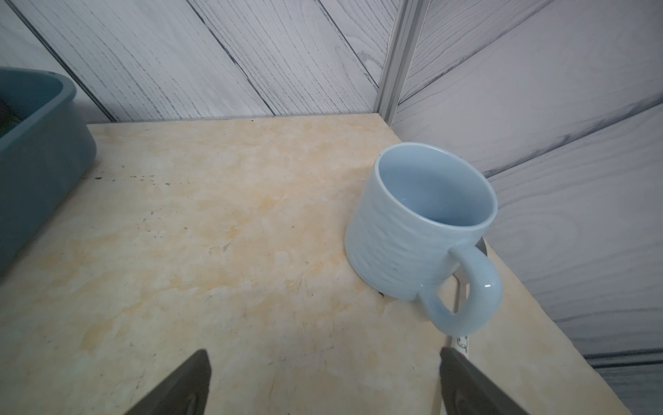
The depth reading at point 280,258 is 20.8 centimetres.
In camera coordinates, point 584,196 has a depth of 21.7 centimetres.
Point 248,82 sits 35.4 centimetres from the camera.
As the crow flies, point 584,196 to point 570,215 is 1.9 centimetres.
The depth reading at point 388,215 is 15.3 centimetres.
